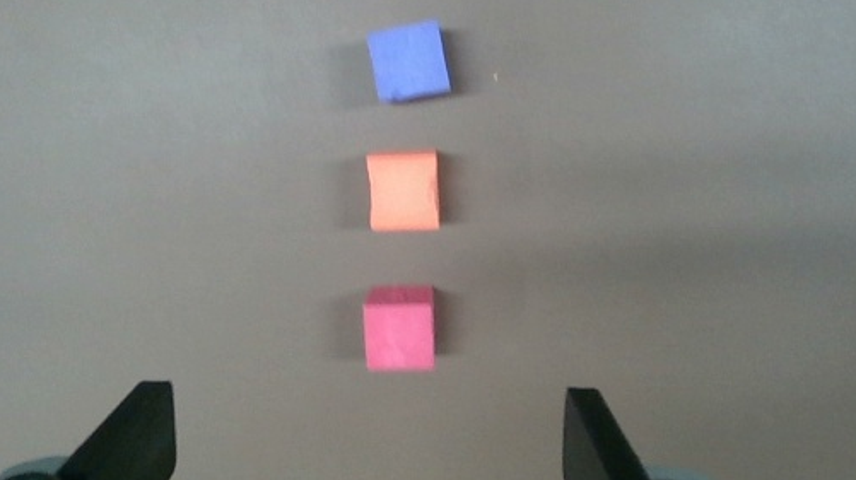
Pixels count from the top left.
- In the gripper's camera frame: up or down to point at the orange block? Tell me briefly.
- Direction: up.
